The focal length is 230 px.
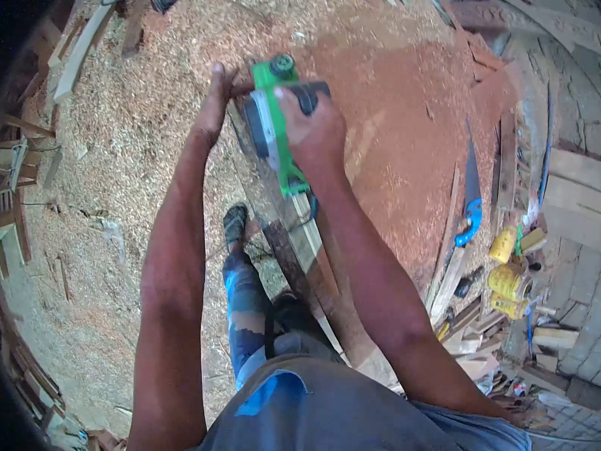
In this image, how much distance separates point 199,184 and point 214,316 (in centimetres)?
111.8

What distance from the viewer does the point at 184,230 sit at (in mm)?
280

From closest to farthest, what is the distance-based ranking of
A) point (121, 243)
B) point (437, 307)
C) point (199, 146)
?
point (199, 146), point (437, 307), point (121, 243)

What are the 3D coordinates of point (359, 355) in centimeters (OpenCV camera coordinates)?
(17.9, 41.5, 63.2)

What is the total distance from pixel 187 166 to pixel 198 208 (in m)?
0.063

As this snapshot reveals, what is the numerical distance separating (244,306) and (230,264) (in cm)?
26.5

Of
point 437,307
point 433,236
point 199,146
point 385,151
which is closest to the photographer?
point 199,146

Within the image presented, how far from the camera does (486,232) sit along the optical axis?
643 millimetres

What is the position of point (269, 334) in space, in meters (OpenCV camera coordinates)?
(-0.089, 0.283, 0.556)

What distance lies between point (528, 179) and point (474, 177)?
1.168ft

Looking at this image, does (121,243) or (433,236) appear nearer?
(433,236)

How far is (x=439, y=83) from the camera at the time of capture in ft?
1.505

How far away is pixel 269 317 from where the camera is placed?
603 millimetres

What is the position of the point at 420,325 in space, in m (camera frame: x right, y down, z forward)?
(0.157, 0.135, 0.257)

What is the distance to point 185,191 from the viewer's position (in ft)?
0.950

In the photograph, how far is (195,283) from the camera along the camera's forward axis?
10.82 inches

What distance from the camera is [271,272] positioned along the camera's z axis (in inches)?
49.65

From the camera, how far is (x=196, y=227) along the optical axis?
0.306 m

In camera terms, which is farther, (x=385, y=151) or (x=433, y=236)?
(x=433, y=236)

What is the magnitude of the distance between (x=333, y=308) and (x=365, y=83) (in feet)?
1.877

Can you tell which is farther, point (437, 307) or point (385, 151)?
point (437, 307)

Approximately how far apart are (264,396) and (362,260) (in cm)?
21.3

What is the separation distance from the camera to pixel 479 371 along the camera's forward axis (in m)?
1.041
